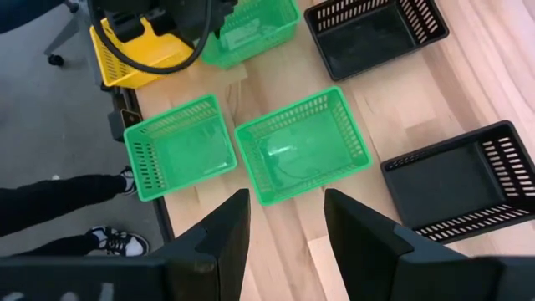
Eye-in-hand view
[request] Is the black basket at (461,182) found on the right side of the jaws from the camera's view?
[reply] Yes
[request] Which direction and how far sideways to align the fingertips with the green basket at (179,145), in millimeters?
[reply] 150 millimeters to the left or so.
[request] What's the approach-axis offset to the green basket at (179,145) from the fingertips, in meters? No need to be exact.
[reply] 0.32 meters forward.
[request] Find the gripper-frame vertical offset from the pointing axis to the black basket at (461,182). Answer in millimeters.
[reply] It's 108 millimeters down.
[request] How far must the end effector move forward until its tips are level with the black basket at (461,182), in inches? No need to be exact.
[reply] Still 9 inches.
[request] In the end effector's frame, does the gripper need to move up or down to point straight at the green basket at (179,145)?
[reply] Go down.
